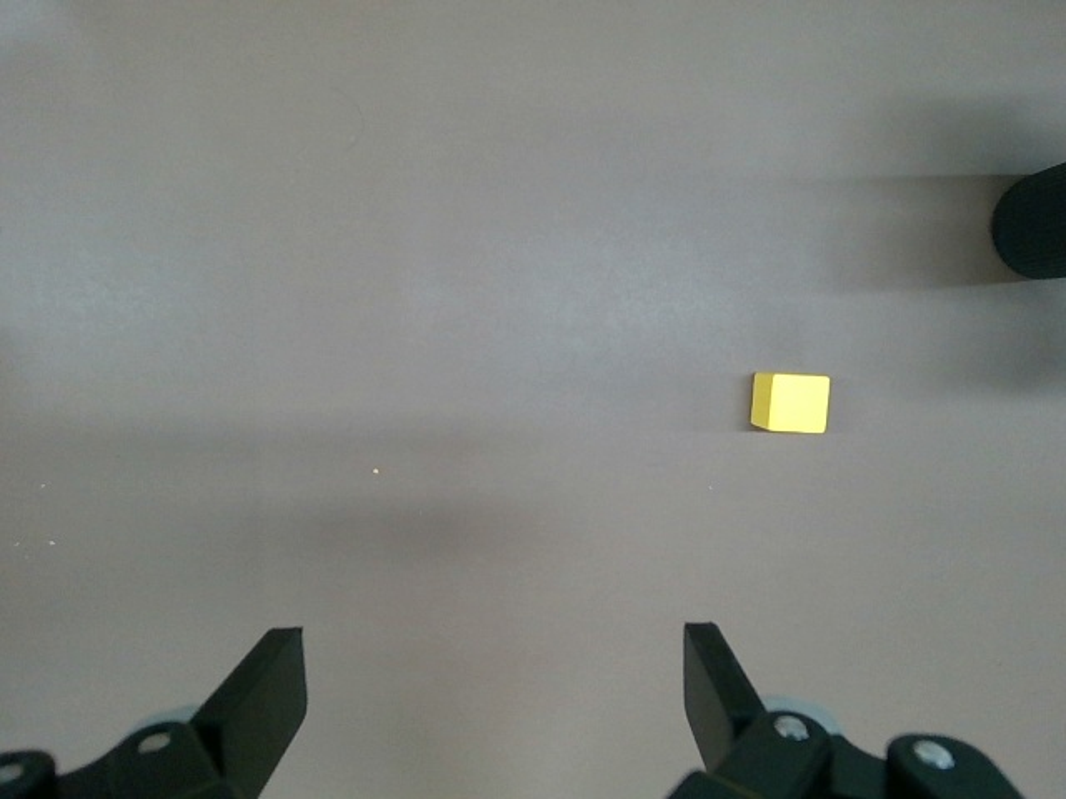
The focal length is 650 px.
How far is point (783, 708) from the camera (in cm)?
62.0
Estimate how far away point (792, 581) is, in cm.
60.9
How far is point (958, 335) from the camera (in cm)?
59.1
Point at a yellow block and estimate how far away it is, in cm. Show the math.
Location: (790, 403)
Edges: (788, 432), (791, 375)
Size in pixels = sqrt((791 - 788)^2 + (432 - 375)^2) = 57 px
Real size: about 4.9 cm
Distance = focal length * real size / size in pixels = 650 * 4.9 / 57 = 55.9 cm
